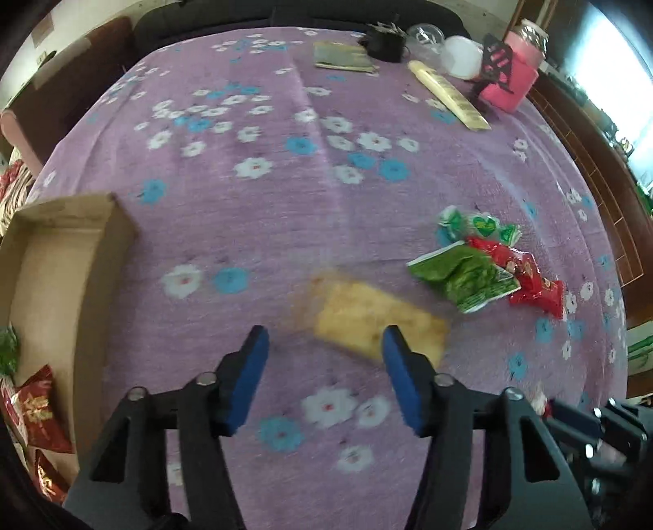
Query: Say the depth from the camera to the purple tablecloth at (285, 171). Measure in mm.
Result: 166 mm.
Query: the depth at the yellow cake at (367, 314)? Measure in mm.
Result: 133 mm.
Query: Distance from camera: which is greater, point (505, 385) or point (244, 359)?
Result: Point (505, 385).
